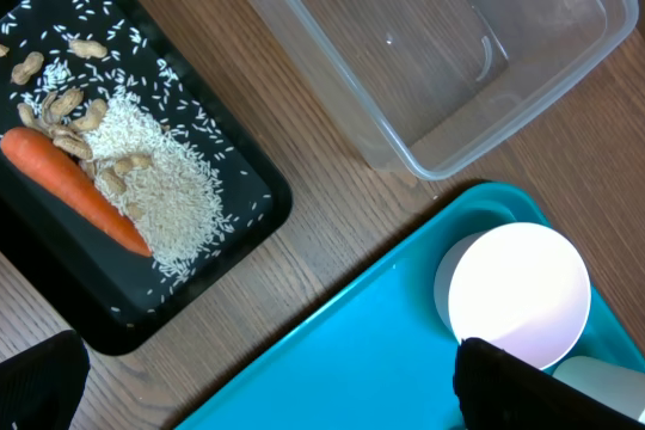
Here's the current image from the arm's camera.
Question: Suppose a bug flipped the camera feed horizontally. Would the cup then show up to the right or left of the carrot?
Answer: left

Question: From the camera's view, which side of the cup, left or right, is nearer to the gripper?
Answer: left

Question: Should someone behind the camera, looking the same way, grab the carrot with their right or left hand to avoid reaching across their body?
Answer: left

